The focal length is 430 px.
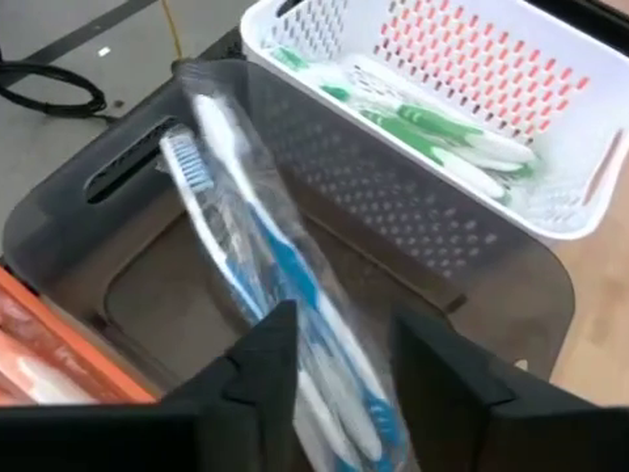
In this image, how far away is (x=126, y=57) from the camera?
4.630 ft

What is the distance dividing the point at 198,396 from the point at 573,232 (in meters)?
0.176

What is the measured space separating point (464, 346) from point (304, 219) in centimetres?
19.4

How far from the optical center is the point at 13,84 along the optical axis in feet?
4.045

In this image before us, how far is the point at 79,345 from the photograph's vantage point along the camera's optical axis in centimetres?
15.9

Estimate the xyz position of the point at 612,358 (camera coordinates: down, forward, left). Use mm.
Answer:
(72, 253, -176)

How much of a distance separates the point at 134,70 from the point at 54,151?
38.6 centimetres

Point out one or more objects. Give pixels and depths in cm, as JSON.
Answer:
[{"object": "smoky grey translucent bin", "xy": [404, 224], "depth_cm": 23.5}, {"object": "white perforated plastic basket", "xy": [587, 79], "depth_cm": 25.9}]

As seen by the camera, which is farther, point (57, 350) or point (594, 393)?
point (594, 393)

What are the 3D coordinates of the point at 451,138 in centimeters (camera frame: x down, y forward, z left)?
(-6.1, 27.0, -8.6)

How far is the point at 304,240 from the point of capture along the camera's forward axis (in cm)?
19.3

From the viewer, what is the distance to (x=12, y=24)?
1422 millimetres

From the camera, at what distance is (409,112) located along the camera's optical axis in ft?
0.852

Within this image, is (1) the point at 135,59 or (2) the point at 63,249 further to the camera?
(1) the point at 135,59

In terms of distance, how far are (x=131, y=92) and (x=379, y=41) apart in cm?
123.9

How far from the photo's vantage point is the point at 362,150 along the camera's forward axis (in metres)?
0.210

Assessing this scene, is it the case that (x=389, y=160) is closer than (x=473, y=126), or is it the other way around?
(x=389, y=160)

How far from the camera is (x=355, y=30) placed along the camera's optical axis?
311mm
